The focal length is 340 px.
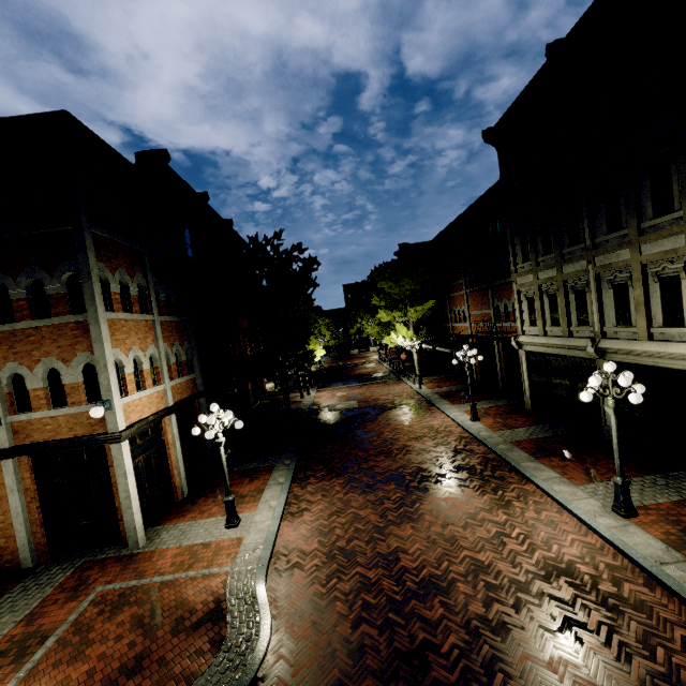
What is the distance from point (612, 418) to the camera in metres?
8.14

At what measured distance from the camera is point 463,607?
21.2 ft

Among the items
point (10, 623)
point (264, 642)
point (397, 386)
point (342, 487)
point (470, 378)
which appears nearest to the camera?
point (264, 642)

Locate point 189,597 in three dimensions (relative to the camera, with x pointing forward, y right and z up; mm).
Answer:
(7547, -3384, -5601)

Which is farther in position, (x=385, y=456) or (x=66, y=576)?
(x=385, y=456)

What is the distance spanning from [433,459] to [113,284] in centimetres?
1246

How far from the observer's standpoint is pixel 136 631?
22.3 feet

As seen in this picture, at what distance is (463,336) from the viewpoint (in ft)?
88.2

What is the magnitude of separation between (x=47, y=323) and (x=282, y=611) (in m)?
9.40

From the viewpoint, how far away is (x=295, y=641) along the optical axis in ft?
20.5

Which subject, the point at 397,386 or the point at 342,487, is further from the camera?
the point at 397,386

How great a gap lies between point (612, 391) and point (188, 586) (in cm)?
1088

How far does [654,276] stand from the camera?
31.7ft

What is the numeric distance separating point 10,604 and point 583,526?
13.8 m

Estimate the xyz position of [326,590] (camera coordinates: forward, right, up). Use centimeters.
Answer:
(737, -36, -531)

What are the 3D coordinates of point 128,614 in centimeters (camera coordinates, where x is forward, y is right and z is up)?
(729, -457, -578)

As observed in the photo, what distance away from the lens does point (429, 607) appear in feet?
21.6

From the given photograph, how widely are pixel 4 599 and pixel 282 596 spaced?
7003mm

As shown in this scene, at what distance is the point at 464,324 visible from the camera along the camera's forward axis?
26594mm

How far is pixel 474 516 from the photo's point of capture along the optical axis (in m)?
9.24

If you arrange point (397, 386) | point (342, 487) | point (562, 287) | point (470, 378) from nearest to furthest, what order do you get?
point (342, 487), point (562, 287), point (470, 378), point (397, 386)

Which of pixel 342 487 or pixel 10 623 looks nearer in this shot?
pixel 10 623

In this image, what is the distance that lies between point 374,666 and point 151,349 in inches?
426
